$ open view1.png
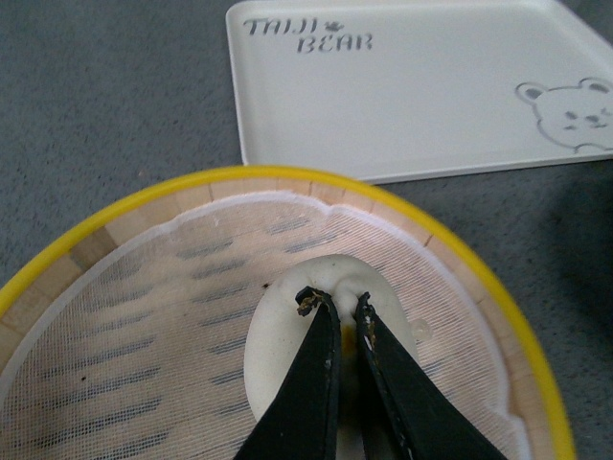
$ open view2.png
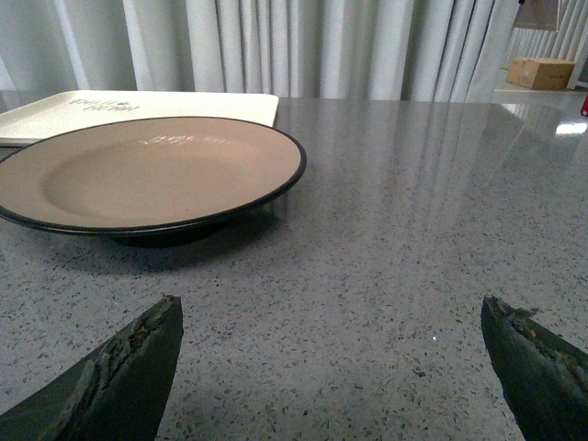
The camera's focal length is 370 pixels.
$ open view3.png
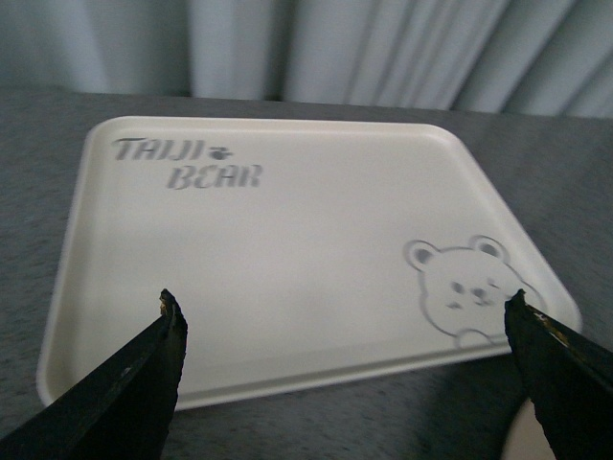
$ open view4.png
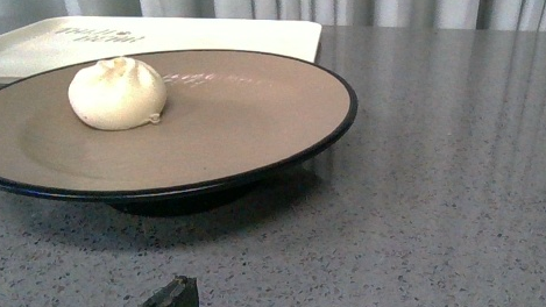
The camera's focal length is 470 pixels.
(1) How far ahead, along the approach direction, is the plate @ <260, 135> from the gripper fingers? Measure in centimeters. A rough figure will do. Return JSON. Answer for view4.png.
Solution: {"result_cm": 20}
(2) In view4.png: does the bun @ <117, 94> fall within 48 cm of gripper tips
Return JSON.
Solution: {"result": true}
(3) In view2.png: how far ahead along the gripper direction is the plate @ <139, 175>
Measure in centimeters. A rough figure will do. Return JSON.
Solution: {"result_cm": 21}
